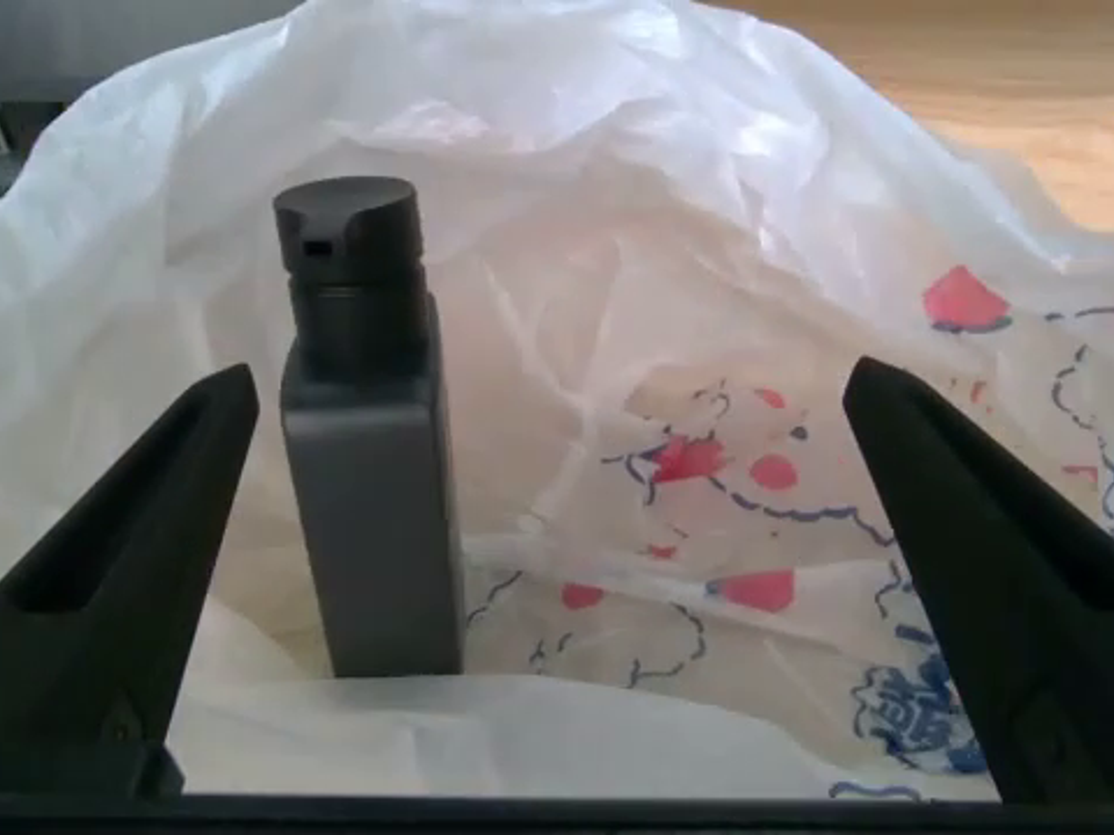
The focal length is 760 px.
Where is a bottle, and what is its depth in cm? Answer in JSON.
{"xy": [370, 476], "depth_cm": 16.1}
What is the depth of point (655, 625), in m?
0.226
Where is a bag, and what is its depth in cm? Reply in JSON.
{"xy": [736, 279], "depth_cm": 28.3}
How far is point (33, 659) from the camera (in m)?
0.067
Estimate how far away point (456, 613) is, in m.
0.185
